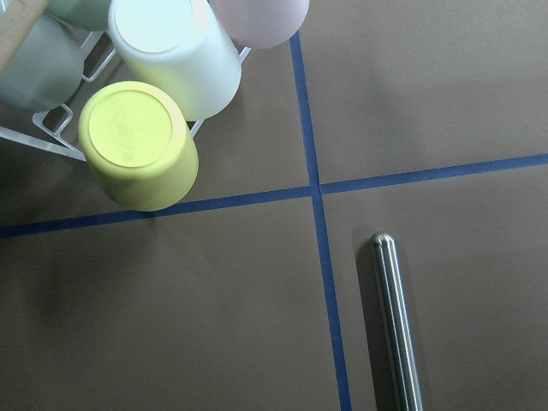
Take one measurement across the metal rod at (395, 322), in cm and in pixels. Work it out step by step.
Actual size: about 1.8 cm
Opposite edges: (387, 324), (407, 320)
Apparent size = sqrt((407 - 387)^2 + (324 - 320)^2) = 20 px
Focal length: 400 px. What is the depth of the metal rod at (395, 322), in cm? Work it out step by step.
Distance = focal length * actual size / apparent size = 400 * 1.8 / 20 = 36.0 cm
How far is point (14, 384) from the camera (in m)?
0.367
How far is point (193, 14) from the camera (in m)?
0.221
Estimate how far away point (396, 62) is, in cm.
37.6
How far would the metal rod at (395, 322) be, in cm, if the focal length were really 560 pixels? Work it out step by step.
Distance = focal length * actual size / apparent size = 560 * 1.8 / 20 = 50.4 cm
